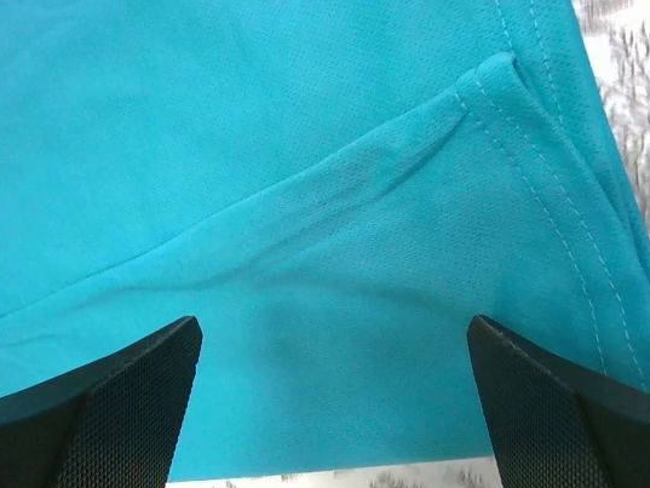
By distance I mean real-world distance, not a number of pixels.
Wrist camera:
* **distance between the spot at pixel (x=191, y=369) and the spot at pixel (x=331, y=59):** 4 in
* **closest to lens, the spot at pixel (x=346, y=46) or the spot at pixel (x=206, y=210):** the spot at pixel (x=346, y=46)
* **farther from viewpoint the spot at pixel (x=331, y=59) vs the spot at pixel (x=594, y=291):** the spot at pixel (x=331, y=59)
